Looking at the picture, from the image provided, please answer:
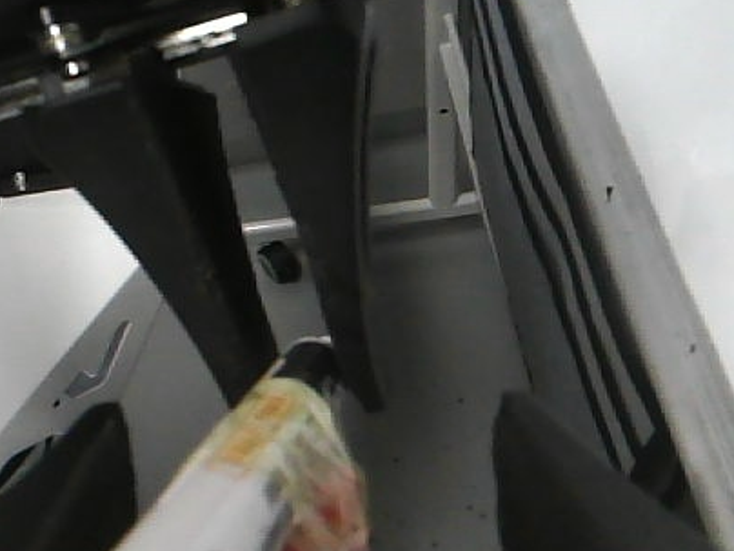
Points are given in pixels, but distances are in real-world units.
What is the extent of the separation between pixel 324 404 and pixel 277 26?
0.198 ft

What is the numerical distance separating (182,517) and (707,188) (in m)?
0.224

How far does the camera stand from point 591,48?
12.90 inches

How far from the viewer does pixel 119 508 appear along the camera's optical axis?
104mm

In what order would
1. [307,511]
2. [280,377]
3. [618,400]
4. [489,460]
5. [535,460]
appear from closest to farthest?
[535,460]
[307,511]
[280,377]
[618,400]
[489,460]

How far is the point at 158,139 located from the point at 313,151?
26 mm

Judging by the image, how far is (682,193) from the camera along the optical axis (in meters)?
0.281

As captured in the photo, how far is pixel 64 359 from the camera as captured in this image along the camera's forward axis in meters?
0.463

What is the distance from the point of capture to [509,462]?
3.97 inches

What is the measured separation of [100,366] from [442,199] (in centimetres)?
80.6

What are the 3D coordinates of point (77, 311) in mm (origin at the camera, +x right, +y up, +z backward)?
(-156, -20, -473)

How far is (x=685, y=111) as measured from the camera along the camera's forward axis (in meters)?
0.287

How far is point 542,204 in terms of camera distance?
0.523 m

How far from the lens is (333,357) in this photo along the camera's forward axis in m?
0.160

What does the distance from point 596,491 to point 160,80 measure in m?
0.106

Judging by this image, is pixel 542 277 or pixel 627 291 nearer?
pixel 627 291

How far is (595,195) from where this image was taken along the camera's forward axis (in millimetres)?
306

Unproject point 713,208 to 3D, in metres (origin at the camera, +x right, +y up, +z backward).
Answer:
(0.102, 0.020, -0.271)

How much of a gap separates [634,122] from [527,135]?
226 millimetres

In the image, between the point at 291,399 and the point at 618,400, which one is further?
the point at 618,400

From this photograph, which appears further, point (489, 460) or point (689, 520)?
point (489, 460)

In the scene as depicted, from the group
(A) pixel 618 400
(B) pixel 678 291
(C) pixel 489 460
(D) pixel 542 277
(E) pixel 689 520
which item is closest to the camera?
(B) pixel 678 291

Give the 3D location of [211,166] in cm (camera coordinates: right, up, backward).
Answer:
(-3.0, 2.1, -17.1)
